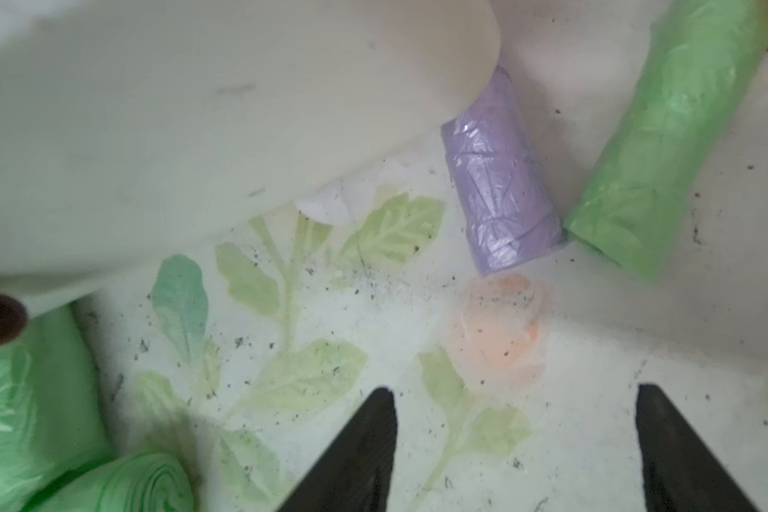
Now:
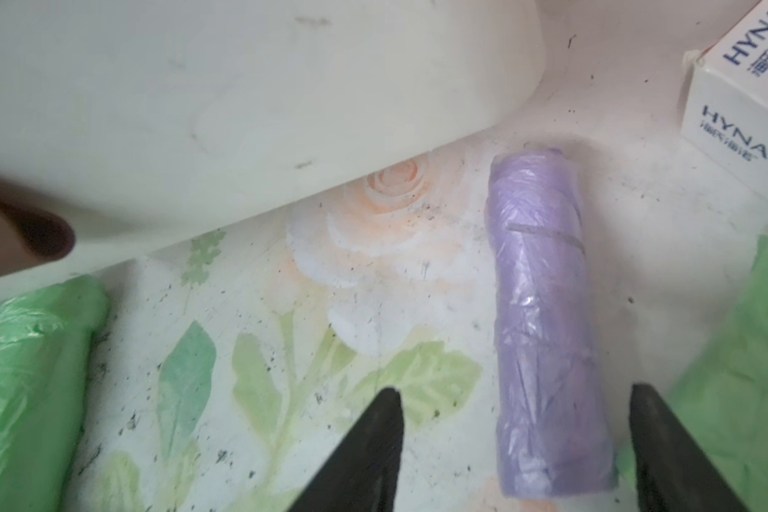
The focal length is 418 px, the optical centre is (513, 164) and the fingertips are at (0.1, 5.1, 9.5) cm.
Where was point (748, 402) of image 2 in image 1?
[650, 149]
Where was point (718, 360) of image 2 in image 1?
[628, 126]
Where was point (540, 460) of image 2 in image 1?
[504, 239]
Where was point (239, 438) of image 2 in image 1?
[249, 324]
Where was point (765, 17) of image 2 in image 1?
out of view
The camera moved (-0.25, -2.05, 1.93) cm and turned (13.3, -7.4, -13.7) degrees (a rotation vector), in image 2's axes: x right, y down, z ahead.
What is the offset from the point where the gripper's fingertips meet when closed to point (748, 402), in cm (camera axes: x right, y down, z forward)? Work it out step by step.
In image 1: (650, 149)
Lens distortion: small, but non-square pixels can throw off triangulation
Depth by eye ≈ 11.3 cm
Right of the camera ≈ 6.4 cm
Down from the camera ≈ 6.0 cm
From the fingertips = (right, down, depth) - fingertips = (6.4, 6.0, 11.3) - (0.1, 5.1, 9.5) = (6.3, 0.9, 1.8) cm
Between the fingers? no
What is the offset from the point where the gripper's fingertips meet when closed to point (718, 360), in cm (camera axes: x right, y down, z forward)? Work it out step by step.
In image 1: (628, 126)
Lens distortion: small, but non-square pixels can throw off triangulation
Depth by eye ≈ 12.2 cm
Right of the camera ≈ 6.0 cm
Down from the camera ≈ 5.3 cm
From the fingertips = (right, down, depth) - fingertips = (6.0, 5.3, 12.2) - (0.1, 5.1, 9.5) = (5.9, 0.2, 2.7) cm
Between the fingers? no
